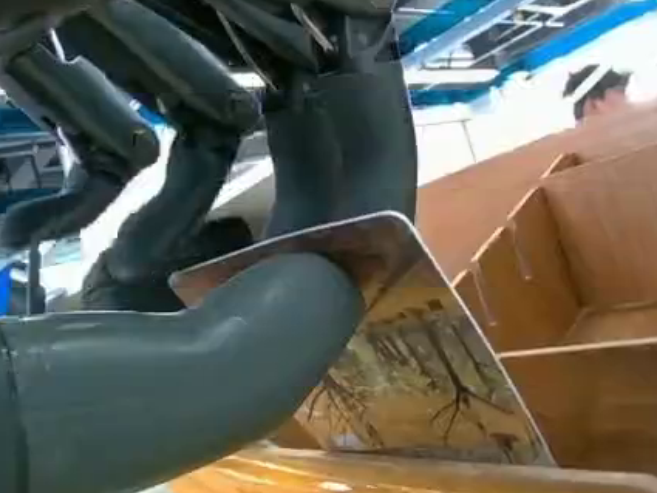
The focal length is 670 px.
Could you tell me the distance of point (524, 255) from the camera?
0.763 feet

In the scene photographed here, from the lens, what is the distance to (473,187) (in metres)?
0.299

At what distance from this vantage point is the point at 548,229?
0.244 m

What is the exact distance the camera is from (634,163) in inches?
8.73

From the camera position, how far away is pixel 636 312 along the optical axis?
0.759ft

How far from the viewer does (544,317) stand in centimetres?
23.2
